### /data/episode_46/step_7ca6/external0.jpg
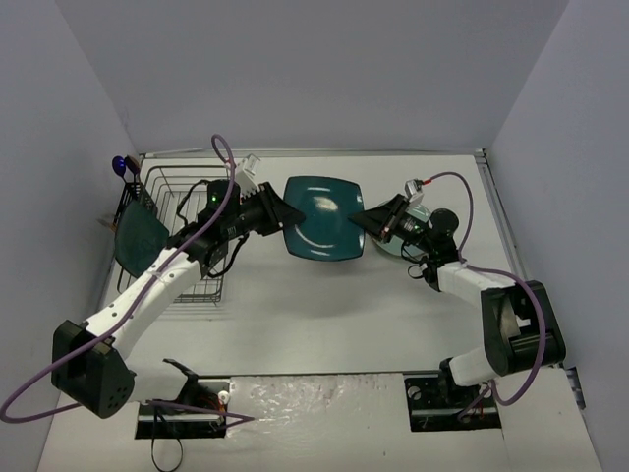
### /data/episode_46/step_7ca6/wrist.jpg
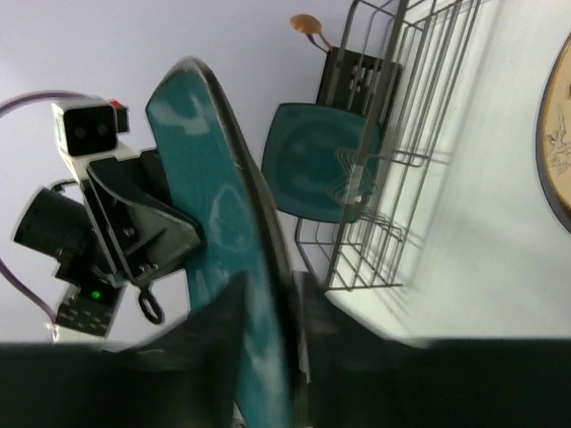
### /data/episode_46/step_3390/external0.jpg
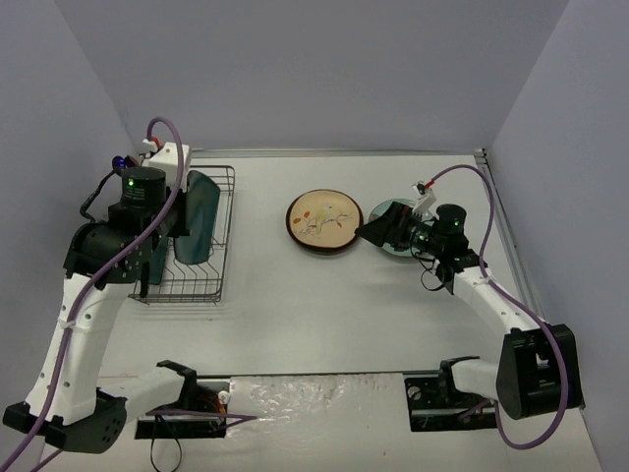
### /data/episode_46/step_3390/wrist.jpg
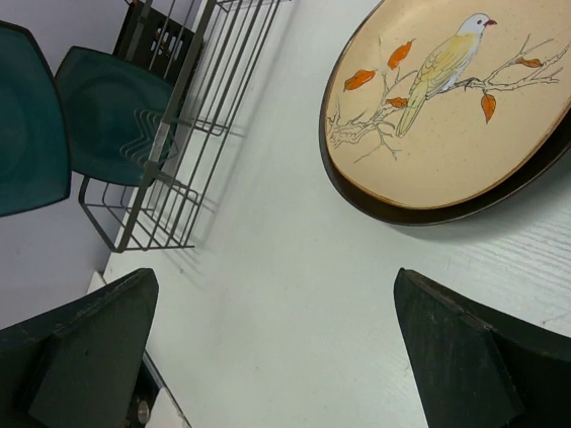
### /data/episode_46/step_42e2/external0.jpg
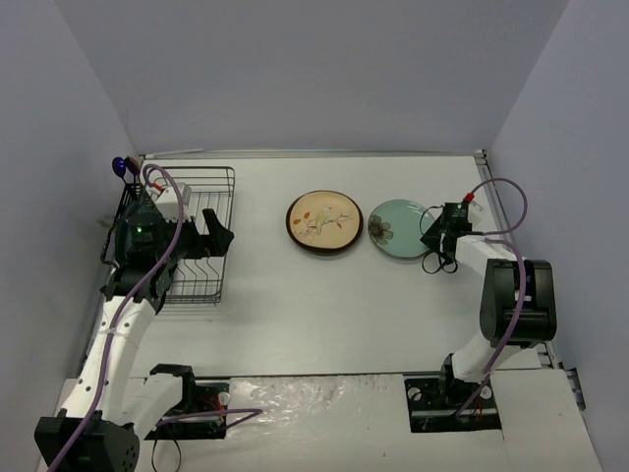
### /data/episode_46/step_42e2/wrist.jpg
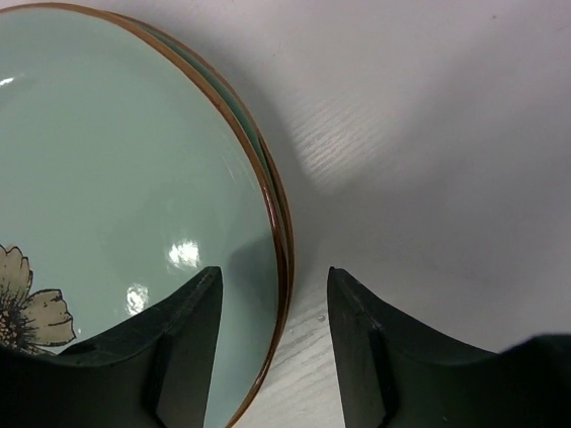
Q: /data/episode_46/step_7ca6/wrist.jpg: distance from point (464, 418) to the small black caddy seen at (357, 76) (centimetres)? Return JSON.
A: {"answer_cm": 68.4}
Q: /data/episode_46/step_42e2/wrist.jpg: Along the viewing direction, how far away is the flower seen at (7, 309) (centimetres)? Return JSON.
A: {"answer_cm": 19.0}
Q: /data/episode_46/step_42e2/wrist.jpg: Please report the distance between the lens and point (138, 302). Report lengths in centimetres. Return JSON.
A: {"answer_cm": 17.3}
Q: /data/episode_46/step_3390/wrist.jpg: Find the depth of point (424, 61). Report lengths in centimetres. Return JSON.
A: {"answer_cm": 32.4}
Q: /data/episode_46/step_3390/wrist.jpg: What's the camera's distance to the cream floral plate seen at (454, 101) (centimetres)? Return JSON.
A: {"answer_cm": 29.7}
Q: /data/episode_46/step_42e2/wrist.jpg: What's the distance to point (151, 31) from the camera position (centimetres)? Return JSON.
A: {"answer_cm": 16.1}
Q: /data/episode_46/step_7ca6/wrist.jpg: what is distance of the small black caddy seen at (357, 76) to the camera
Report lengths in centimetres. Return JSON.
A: {"answer_cm": 66.1}
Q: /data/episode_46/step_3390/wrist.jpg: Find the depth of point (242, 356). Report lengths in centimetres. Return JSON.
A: {"answer_cm": 42.5}
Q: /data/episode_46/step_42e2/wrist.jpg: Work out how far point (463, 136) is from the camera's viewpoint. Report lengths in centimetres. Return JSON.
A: {"answer_cm": 14.4}
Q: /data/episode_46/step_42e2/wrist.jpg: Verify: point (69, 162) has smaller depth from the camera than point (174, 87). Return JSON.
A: {"answer": false}
